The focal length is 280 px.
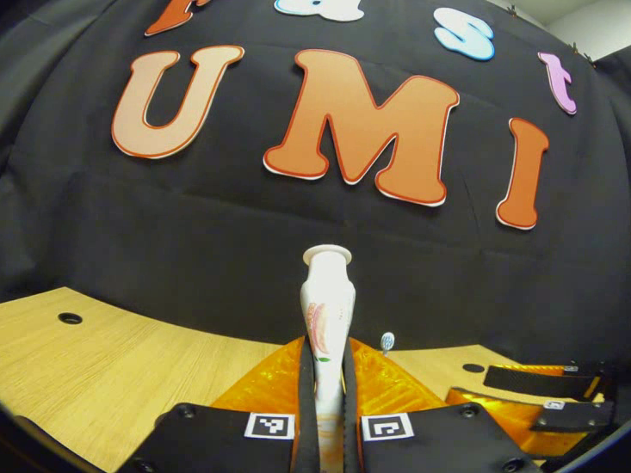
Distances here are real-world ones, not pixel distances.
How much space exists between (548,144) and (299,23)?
2.670ft

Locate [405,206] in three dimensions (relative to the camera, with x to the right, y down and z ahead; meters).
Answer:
(0.191, -0.070, 0.556)

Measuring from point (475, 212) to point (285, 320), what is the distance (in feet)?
1.680

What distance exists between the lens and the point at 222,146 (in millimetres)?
511

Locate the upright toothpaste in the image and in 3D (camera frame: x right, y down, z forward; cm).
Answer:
(327, 308), at (0.6, 4.0, 13.0)

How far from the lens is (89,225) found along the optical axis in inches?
19.57

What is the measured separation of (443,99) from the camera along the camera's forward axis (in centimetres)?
52.4

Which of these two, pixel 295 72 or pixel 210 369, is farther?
pixel 295 72

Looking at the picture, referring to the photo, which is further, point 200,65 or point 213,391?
point 200,65

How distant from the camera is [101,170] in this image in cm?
49.2

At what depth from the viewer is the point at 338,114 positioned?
513mm

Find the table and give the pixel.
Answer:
[105,359]

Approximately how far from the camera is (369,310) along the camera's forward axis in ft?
1.888

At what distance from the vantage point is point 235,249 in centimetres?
53.9

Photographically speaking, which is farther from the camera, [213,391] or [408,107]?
[408,107]

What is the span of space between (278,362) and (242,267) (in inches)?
17.91

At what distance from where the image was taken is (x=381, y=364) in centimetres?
10.6

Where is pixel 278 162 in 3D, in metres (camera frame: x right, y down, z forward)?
(-0.074, -0.163, 0.519)

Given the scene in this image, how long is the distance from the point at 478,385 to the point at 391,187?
50.8cm
